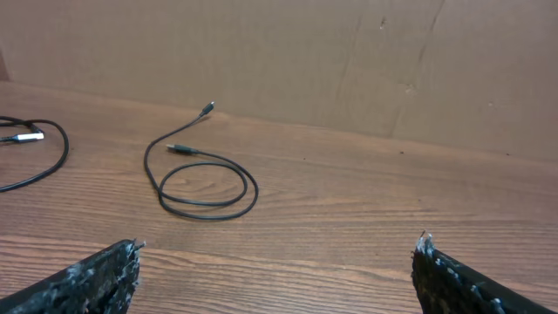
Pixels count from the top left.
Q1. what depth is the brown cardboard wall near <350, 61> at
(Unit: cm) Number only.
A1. 57.0

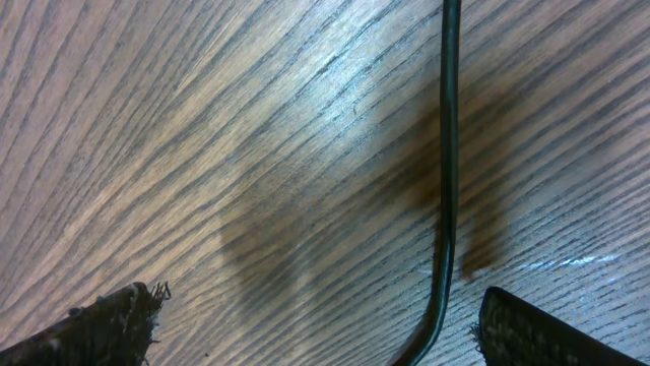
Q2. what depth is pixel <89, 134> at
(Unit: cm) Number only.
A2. 13.6

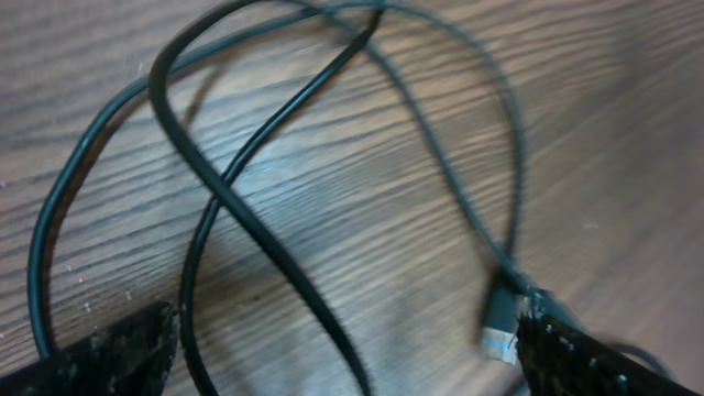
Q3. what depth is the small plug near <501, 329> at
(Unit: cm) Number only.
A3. 16.8

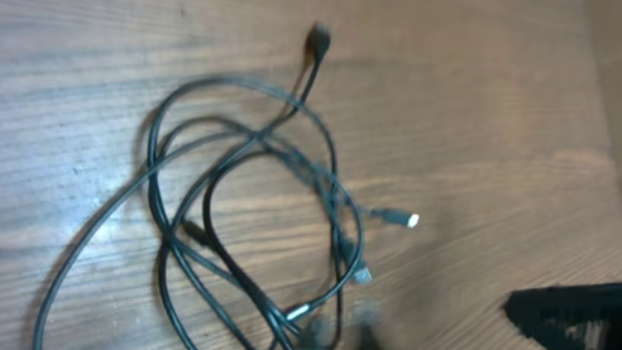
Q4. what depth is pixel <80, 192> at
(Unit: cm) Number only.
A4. 25.4

